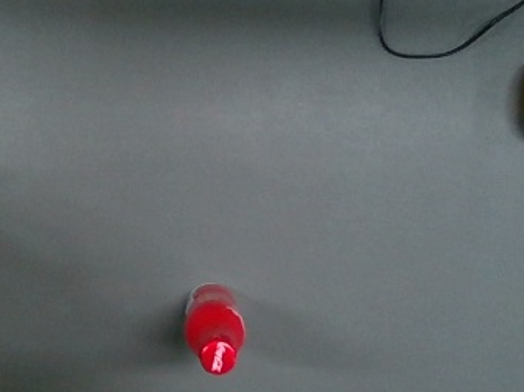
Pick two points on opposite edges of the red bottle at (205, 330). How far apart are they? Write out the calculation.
Actual size ≈ 5.1 cm
Opposite edges: (183, 330), (244, 330)
Apparent size = 244 - 183 = 61 px
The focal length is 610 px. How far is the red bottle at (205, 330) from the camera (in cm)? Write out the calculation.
Distance from the camera = focal length · actual size / apparent size = 610 · 5.1 / 61 = 51.0 cm
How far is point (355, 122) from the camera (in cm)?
62.1
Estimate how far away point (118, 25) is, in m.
0.62
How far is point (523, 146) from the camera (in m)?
0.62
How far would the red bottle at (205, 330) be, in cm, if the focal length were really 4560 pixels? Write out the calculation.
Distance from the camera = focal length · actual size / apparent size = 4560 · 5.1 / 61 = 381.2 cm
